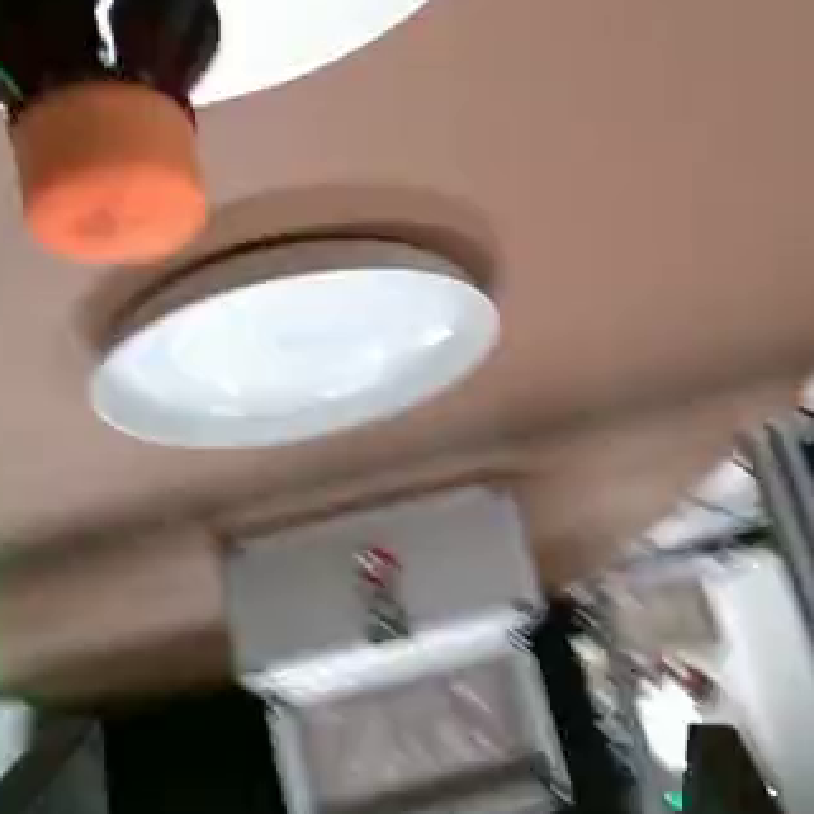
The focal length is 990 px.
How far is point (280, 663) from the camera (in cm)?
76.5
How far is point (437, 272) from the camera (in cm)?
39.8
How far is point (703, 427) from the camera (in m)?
0.865
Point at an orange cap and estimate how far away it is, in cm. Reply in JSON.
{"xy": [107, 163], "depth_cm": 14.0}
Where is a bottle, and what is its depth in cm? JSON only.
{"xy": [79, 11], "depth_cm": 13.7}
